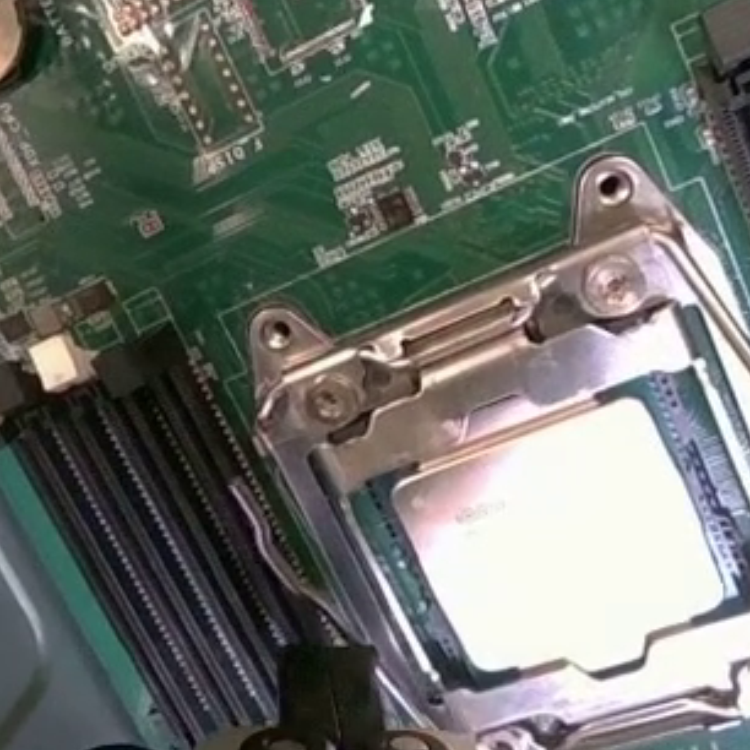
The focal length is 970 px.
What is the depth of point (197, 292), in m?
0.16
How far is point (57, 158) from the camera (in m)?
0.16
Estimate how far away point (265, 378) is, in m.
0.16
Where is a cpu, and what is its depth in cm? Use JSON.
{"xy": [569, 525], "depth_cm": 15.0}
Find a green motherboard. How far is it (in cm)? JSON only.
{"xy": [278, 99], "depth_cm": 14.9}
